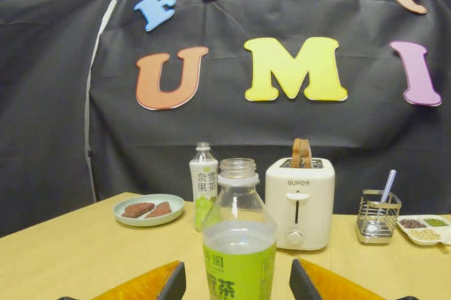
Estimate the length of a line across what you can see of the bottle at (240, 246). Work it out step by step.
Real size: about 5.6 cm
Endpoints: (203, 248), (275, 245)
Size in pixels = sqrt((275 - 203)^2 + (248 - 245)^2) = 72 px
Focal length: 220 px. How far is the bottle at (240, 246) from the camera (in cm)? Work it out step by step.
Distance from the camera = focal length * real size / size in pixels = 220 * 5.6 / 72 = 17.1 cm
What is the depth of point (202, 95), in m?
0.71
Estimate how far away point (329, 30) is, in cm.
54.4
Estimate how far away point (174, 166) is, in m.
0.78
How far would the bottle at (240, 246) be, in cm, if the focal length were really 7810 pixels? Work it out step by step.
Distance from the camera = focal length * real size / size in pixels = 7810 * 5.6 / 72 = 607.4 cm
